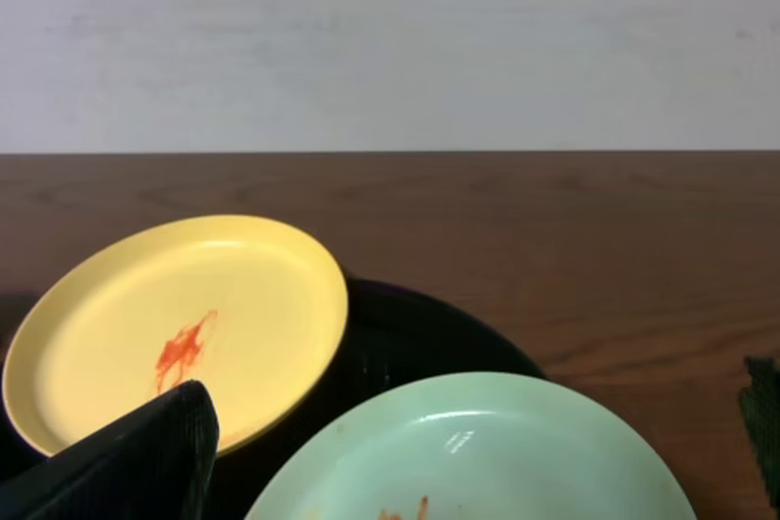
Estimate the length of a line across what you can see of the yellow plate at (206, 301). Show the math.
Physical size: about 18.1 cm
Edge pixels: (15, 336), (342, 333)
Size in pixels = sqrt((342 - 15)^2 + (336 - 333)^2) = 327 px
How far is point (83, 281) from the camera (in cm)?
33.1
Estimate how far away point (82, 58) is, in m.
0.56
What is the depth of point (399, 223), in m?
0.49
